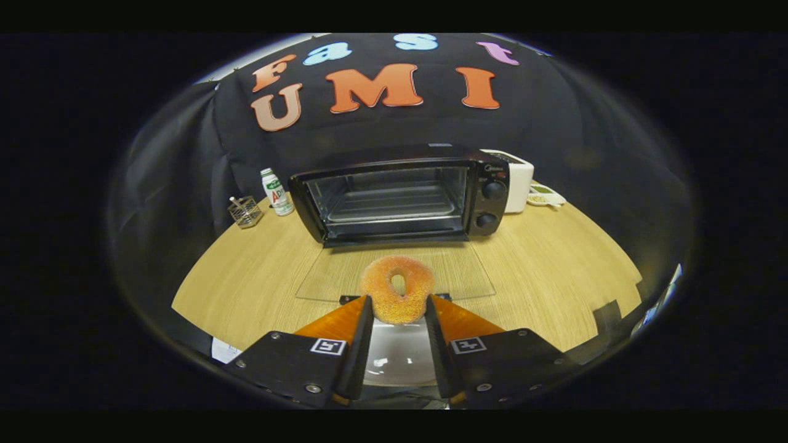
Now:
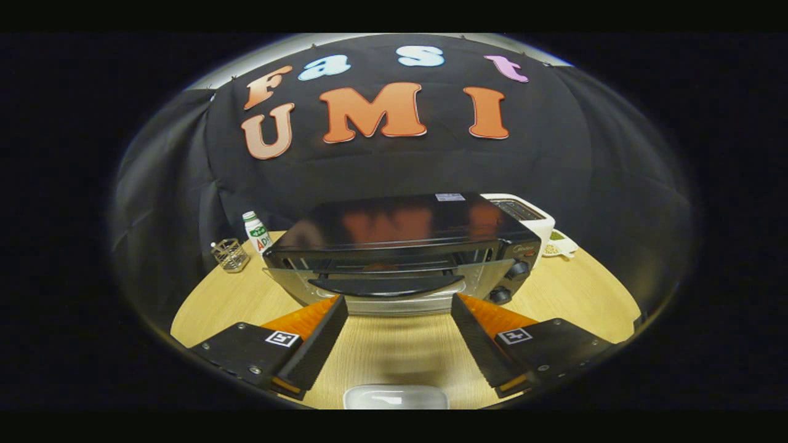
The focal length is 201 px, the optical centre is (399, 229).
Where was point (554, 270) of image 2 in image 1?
[543, 217]
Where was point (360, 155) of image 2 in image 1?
[364, 122]
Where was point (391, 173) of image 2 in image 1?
[392, 138]
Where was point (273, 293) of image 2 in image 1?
[285, 236]
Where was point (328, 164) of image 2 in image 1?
[334, 132]
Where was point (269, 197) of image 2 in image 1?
[279, 163]
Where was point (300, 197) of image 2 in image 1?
[308, 163]
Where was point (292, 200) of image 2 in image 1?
[301, 166]
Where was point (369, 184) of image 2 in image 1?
[372, 148]
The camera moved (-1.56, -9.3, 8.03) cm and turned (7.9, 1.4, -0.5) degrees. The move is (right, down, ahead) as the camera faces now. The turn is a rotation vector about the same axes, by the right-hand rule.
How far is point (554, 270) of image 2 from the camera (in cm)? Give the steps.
In image 1: (543, 217)
Lens distortion: too large to triangulate
Depth by eye ≈ 38.4 cm
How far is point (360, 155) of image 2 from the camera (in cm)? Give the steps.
In image 1: (364, 122)
Lens distortion: too large to triangulate
Depth by eye ≈ 77.0 cm
